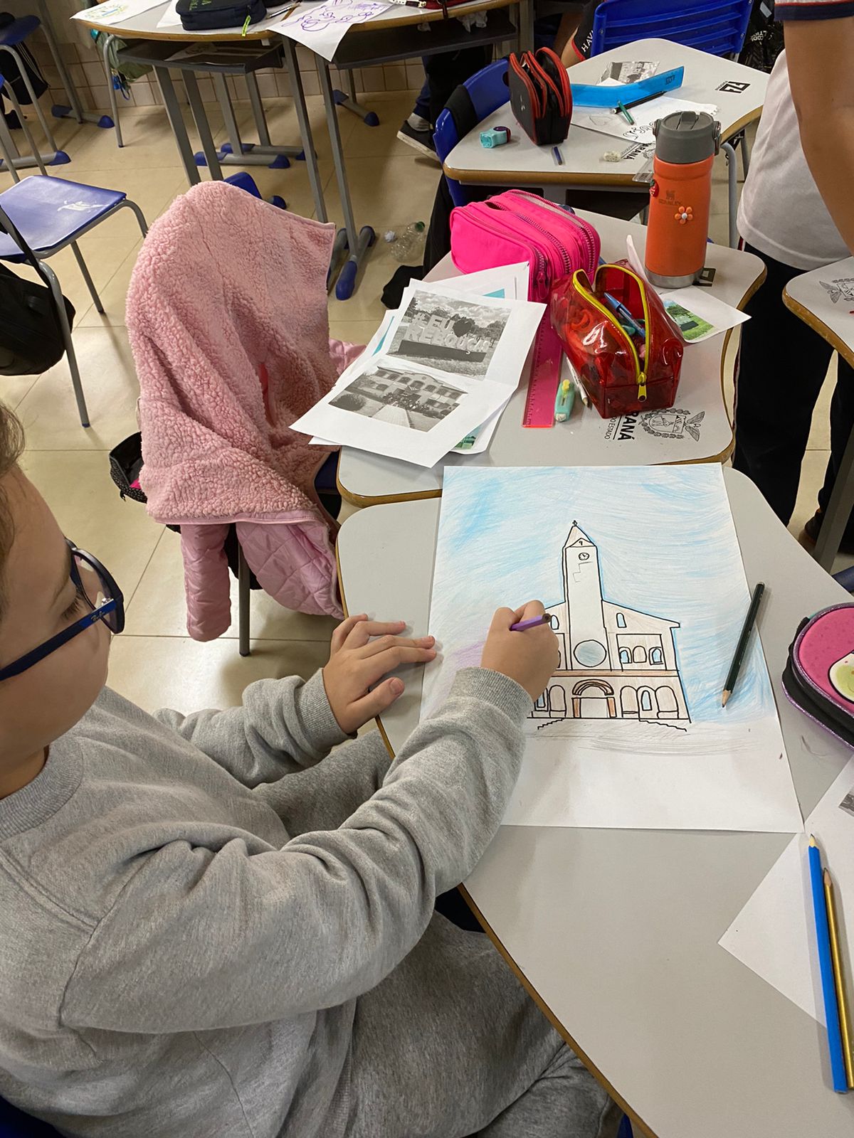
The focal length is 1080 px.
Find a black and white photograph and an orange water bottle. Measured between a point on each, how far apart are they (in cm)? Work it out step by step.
Black and white photograph: at (398, 397), depth ≈ 133.2 cm
Orange water bottle: at (681, 197), depth ≈ 135.4 cm
Difference in the image plane ≈ 43.6 cm
Depth difference = 135.4 − 133.2 = 2.2 cm
Total distance = √(difference in the image plane² + depth difference²) = √(43.6² + 2.2²) = 43.7 cm
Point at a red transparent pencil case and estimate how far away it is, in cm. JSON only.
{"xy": [610, 343], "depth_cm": 125.4}
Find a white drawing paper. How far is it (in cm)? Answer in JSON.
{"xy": [618, 643], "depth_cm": 105.2}
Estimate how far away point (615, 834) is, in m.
0.93
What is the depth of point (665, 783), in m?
0.95
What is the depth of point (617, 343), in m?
1.25
